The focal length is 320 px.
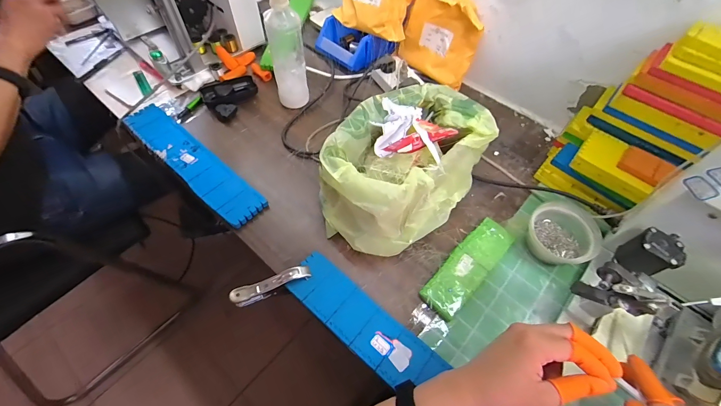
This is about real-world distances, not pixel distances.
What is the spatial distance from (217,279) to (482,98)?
3.495 ft

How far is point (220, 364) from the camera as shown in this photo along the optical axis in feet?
3.400

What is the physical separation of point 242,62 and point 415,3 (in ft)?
1.322

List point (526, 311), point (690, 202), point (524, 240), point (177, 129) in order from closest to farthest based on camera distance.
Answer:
point (690, 202) → point (526, 311) → point (524, 240) → point (177, 129)

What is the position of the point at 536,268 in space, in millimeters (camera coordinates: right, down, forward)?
(269, 100, 489)

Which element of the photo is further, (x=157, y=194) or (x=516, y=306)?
(x=157, y=194)

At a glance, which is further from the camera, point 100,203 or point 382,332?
point 100,203

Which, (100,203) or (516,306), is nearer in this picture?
(516,306)

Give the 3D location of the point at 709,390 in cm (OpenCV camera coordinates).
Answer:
(31.9, 17.2, 29.3)

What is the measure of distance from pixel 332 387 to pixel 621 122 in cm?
107.3

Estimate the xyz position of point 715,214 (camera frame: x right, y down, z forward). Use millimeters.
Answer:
(391, 13, 352)

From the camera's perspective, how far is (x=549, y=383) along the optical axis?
1.018ft

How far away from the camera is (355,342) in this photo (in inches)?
16.47

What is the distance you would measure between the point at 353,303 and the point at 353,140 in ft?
0.771

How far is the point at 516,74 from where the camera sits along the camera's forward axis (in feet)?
2.107

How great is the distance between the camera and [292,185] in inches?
22.39

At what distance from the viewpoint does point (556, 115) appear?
2.088 feet

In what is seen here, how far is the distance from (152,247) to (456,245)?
84.2 centimetres

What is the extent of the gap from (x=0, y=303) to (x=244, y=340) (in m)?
0.625

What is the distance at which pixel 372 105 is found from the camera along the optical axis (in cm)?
52.3

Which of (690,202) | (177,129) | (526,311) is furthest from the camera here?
(177,129)

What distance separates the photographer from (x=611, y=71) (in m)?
0.531

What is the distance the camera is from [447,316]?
1.456ft
